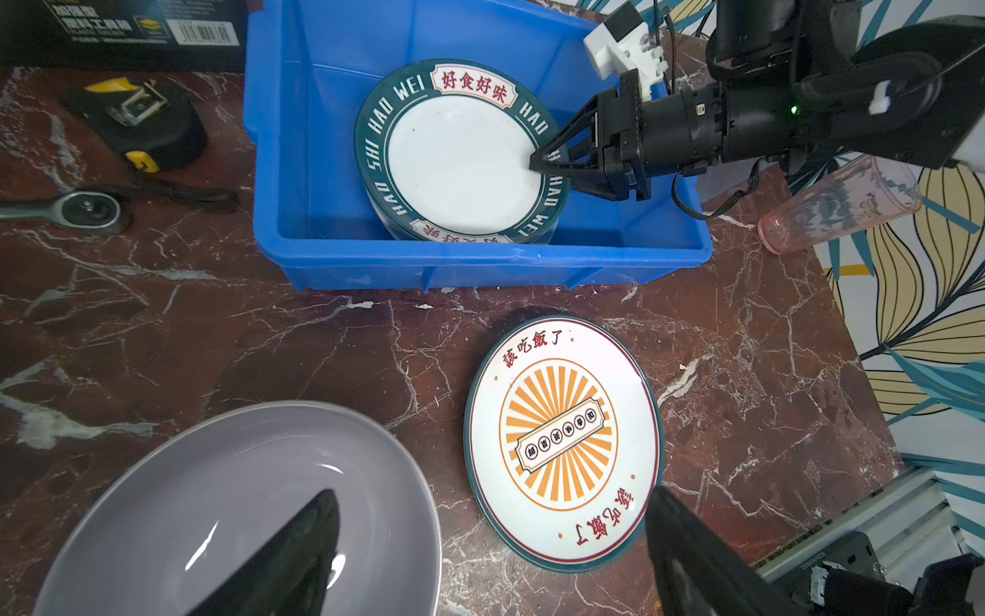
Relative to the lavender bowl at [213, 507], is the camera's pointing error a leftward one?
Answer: no
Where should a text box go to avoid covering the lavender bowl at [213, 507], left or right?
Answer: right
